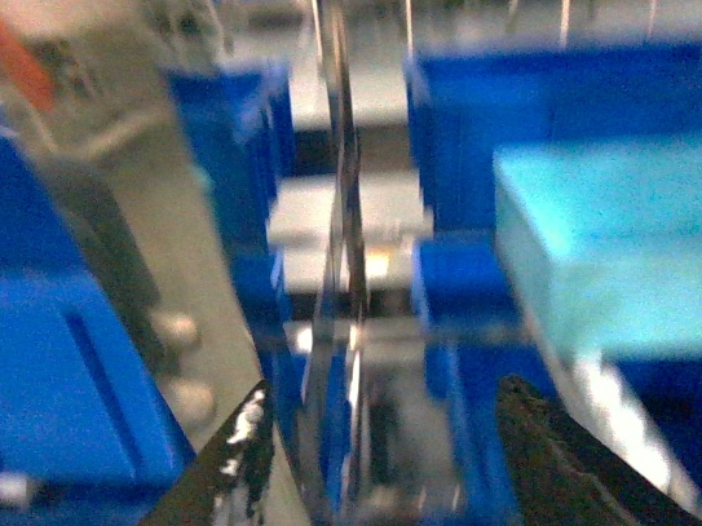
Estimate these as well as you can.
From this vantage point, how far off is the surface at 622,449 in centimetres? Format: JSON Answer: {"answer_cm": 33.1}
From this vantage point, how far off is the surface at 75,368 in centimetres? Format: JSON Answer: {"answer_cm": 29.2}
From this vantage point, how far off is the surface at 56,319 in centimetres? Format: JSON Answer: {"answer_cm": 27.9}
